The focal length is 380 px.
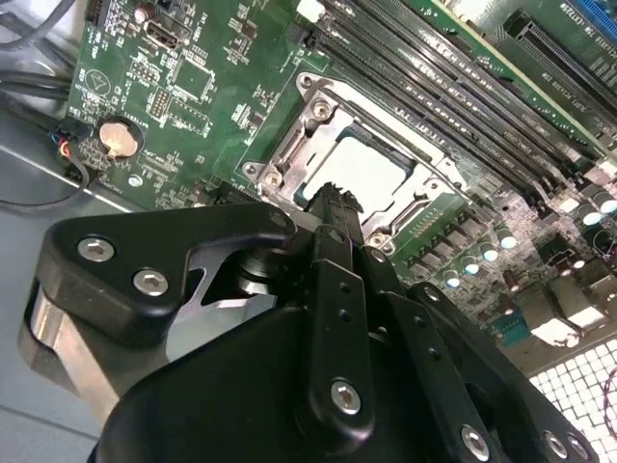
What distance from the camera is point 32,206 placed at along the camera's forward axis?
0.189 metres

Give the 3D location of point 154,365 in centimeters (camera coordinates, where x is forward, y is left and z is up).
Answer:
(6.8, 2.7, -2.4)

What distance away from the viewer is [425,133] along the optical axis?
183 millimetres

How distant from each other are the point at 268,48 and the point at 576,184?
154mm

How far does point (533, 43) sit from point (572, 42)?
2.1 centimetres

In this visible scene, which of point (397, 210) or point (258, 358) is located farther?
point (397, 210)

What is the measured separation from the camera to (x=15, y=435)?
0.131m

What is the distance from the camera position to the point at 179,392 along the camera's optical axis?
0.058 metres

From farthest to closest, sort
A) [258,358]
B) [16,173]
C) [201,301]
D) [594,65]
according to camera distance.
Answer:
[16,173]
[594,65]
[201,301]
[258,358]

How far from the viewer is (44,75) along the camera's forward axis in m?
0.199

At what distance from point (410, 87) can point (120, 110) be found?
143 millimetres

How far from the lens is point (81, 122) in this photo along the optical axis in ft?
0.655

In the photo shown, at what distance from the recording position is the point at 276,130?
0.192 m

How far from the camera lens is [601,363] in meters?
0.207

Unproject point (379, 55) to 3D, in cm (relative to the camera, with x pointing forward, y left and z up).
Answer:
(16.2, -3.1, 7.4)

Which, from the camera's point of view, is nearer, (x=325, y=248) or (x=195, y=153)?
(x=325, y=248)

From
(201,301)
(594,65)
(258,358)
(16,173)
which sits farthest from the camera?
(16,173)

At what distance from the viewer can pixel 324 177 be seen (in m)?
0.196

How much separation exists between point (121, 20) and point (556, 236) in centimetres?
24.6

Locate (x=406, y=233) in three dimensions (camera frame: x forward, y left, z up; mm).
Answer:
(223, -58, -2)

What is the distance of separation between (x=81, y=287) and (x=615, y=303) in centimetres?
26.2

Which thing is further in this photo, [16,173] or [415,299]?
[16,173]

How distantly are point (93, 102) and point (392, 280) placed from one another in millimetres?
174
